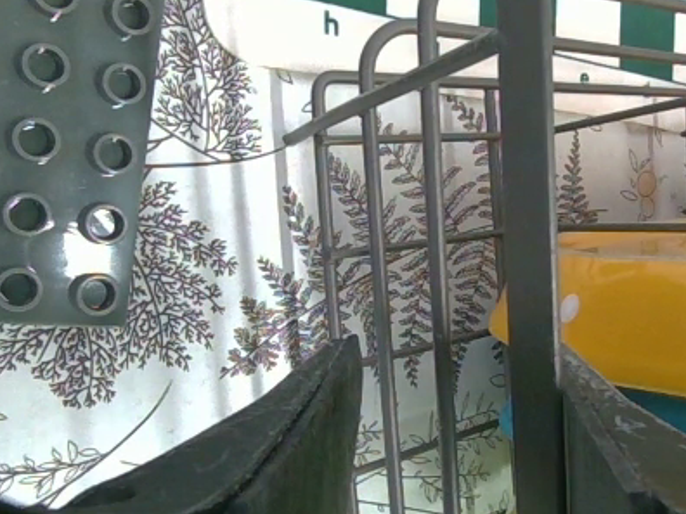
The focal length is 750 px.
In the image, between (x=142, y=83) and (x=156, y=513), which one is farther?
(x=142, y=83)

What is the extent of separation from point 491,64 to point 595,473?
184 millimetres

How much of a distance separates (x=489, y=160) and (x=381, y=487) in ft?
0.370

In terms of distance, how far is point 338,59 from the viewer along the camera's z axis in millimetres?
218

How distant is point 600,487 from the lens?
7.9 cm

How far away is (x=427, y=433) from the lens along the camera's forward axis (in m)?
0.241

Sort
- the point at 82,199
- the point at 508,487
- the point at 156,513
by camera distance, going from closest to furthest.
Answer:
the point at 156,513
the point at 82,199
the point at 508,487

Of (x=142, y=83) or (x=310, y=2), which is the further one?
(x=310, y=2)

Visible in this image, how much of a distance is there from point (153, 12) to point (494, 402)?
0.164 metres

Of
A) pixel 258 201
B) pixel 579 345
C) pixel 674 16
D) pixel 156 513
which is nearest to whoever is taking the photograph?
pixel 156 513

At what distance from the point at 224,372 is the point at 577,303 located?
9.9 centimetres

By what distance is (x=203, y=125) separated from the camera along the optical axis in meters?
0.200

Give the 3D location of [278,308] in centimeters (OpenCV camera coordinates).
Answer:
(-1.7, 1.5, 21.4)

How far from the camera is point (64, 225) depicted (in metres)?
0.175

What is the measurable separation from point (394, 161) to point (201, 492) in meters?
0.165

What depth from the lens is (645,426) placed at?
0.301 feet

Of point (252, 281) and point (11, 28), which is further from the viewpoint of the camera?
point (252, 281)

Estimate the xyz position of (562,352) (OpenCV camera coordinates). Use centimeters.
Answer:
(3.8, 1.7, 12.6)

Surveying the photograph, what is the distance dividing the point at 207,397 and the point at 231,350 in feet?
0.045

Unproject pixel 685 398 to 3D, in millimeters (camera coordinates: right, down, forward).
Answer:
(68, 28, 140)

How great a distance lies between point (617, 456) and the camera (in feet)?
0.270

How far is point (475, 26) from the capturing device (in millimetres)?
235

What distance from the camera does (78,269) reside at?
0.176 meters
